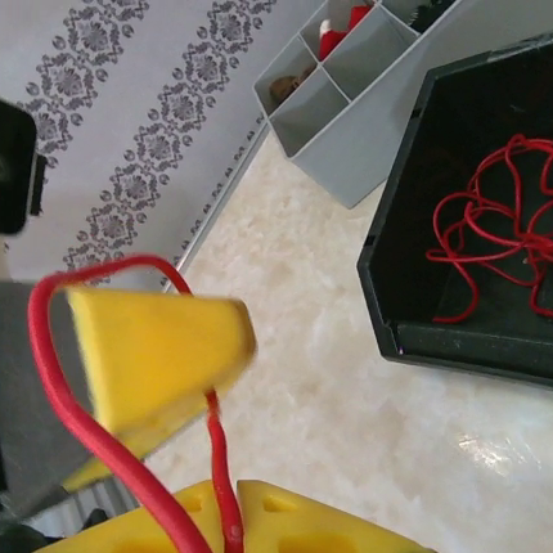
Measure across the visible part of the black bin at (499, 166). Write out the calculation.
Physical size: about 18.1 cm
Opposite edges: (476, 372), (514, 46)
Size in pixels = sqrt((514 - 476)^2 + (372 - 46)^2) = 328 px
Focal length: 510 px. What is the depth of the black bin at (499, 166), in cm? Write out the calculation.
Distance from the camera = focal length * physical size / size in pixels = 510 * 18.1 / 328 = 28.1 cm
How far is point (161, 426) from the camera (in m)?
0.123
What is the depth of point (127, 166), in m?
0.648
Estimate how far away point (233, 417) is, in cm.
44.4
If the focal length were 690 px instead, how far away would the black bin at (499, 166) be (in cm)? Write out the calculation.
Distance from the camera = focal length * physical size / size in pixels = 690 * 18.1 / 328 = 38.1 cm
